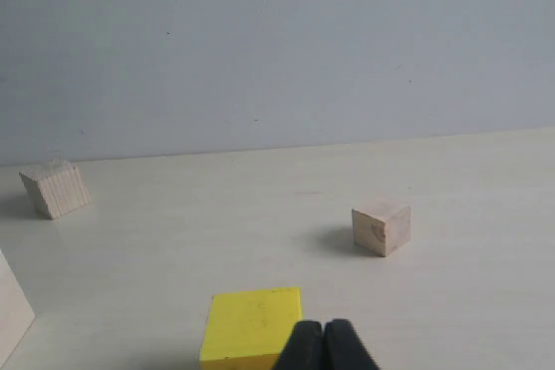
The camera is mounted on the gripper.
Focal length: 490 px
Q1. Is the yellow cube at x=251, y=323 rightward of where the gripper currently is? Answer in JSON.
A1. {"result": false}

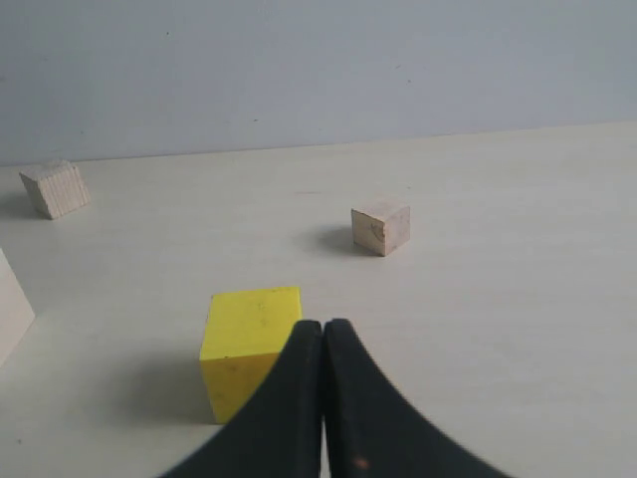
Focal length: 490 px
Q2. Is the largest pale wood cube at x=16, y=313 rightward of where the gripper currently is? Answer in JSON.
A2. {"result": false}

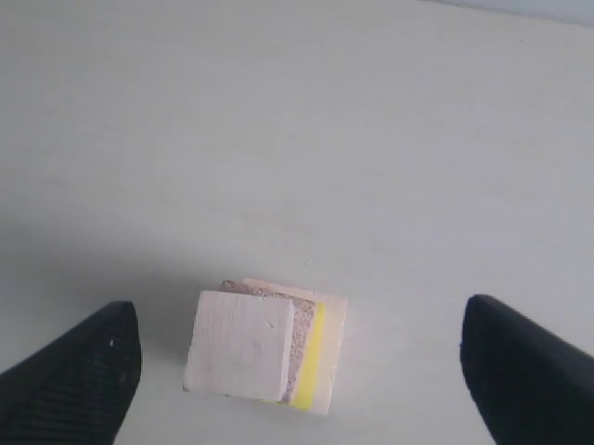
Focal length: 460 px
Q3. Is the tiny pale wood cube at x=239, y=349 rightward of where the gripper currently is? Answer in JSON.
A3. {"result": false}

